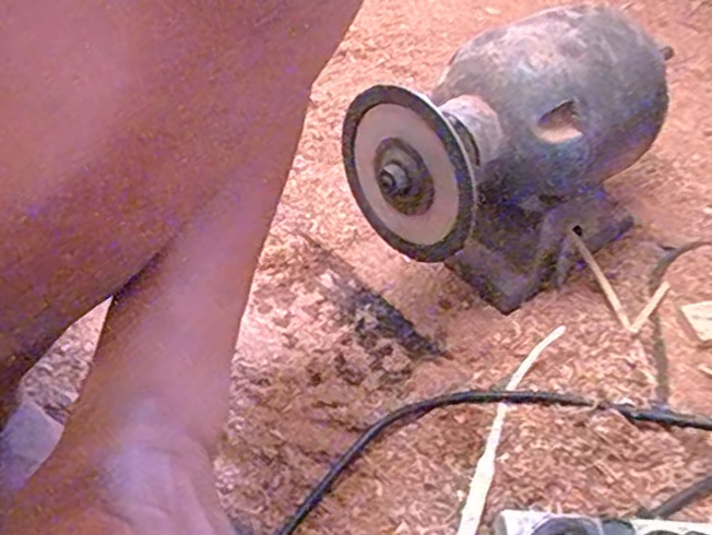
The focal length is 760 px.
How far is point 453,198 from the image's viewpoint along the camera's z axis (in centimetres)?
49.2

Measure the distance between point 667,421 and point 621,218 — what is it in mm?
253

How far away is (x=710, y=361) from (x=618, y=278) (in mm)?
93

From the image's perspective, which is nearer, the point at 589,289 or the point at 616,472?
the point at 616,472

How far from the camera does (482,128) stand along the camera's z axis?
1.740ft

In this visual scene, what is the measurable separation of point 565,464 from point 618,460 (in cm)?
3.5

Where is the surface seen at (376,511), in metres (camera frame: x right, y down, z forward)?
(0.012, 0.148, 0.469)

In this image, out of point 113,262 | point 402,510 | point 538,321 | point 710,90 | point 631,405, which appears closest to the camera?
point 113,262

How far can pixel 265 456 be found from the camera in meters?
0.49

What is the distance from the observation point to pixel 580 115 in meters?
0.53

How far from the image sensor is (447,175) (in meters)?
0.48

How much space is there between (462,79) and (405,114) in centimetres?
9.2

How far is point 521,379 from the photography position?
547mm

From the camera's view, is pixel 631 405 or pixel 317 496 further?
pixel 631 405

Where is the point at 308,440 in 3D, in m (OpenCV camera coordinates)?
(-0.031, 0.114, 0.504)

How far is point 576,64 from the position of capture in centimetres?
52.6

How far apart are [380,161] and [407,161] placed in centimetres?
2.5

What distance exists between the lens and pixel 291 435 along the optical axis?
0.51 meters

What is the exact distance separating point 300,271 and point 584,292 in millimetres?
231

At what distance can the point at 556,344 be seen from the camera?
1.866 ft

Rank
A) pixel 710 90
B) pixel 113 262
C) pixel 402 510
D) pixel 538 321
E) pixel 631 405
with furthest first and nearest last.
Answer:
pixel 710 90, pixel 538 321, pixel 631 405, pixel 402 510, pixel 113 262

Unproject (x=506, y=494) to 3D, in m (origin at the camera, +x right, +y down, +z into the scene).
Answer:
(0.093, 0.140, 0.482)
